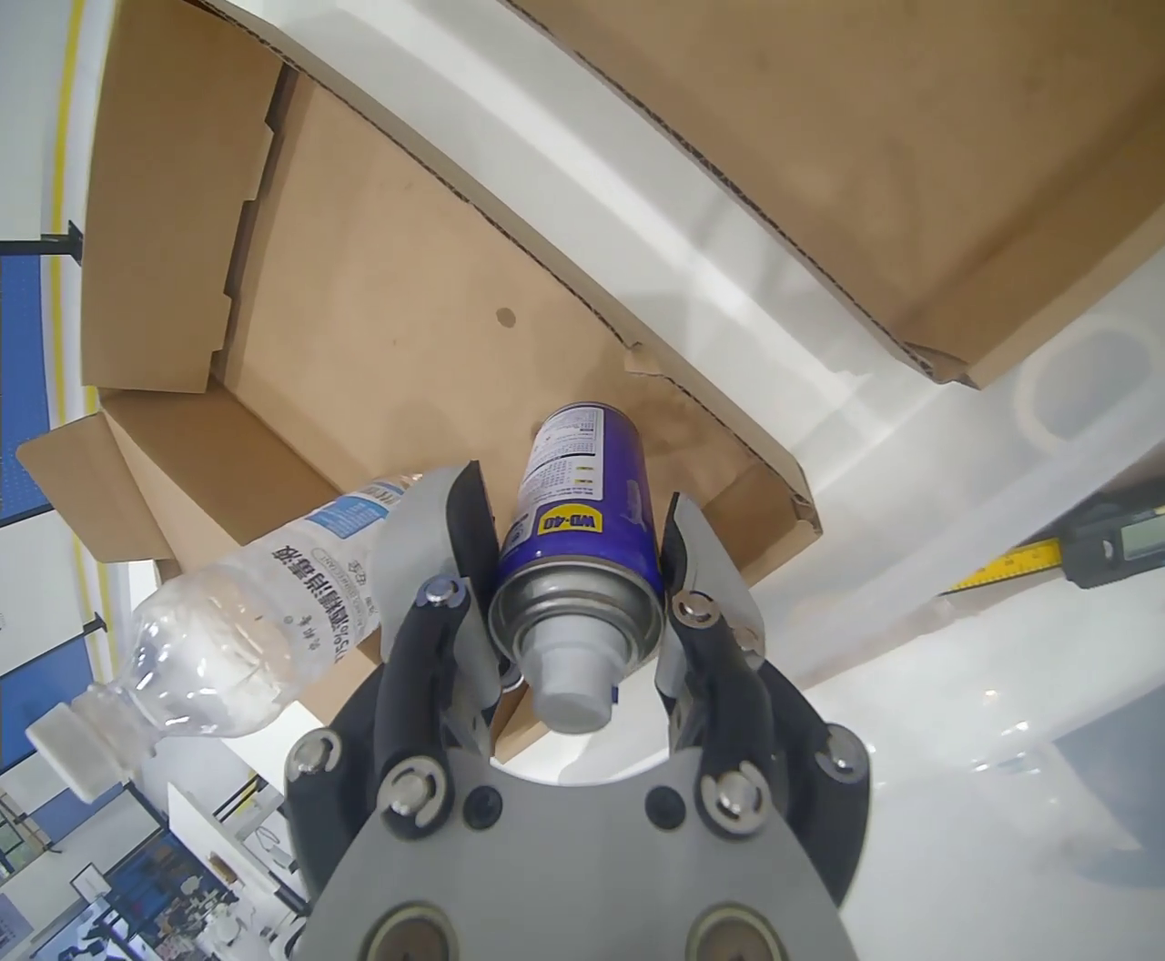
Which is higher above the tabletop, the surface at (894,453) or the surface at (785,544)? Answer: surface at (785,544)
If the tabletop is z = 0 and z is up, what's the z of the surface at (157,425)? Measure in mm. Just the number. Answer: 51
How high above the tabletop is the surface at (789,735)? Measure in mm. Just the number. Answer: 135
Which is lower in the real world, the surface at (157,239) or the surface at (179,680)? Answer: surface at (157,239)
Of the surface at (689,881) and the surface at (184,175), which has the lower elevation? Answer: surface at (184,175)
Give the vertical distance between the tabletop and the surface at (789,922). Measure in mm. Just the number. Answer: 166
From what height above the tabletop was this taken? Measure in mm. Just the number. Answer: 196
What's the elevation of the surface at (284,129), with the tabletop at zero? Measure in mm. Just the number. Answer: 0
